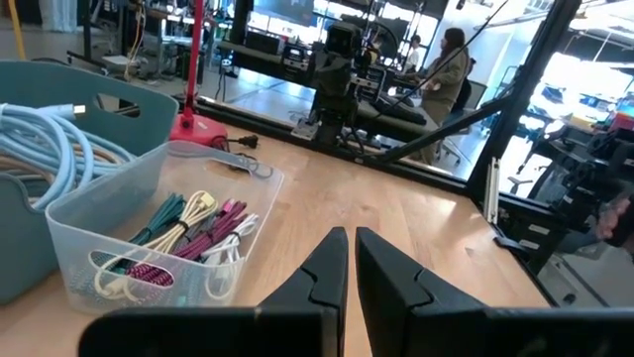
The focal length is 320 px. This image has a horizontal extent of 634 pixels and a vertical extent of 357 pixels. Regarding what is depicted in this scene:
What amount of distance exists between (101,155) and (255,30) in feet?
2.731

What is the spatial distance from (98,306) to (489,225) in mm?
628

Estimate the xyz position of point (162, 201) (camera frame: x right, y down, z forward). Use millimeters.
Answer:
(-191, 25, 389)

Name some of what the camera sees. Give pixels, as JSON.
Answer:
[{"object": "person", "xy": [451, 59]}]

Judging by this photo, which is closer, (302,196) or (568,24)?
(302,196)

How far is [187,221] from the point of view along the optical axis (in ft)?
1.112

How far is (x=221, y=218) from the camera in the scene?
0.341 m

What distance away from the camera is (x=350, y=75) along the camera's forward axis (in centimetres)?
54.6

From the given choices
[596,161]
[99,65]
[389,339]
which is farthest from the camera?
[99,65]

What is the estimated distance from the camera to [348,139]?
792mm

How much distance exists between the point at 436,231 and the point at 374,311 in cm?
48.8

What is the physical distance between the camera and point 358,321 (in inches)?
11.90

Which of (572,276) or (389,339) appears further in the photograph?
(572,276)

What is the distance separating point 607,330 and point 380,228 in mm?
456

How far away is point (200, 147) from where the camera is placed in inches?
19.91

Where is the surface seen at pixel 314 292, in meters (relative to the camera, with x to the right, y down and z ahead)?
(-0.001, 0.022, 0.064)

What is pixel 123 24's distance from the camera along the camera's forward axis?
3978mm

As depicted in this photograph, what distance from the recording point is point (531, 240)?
749 millimetres
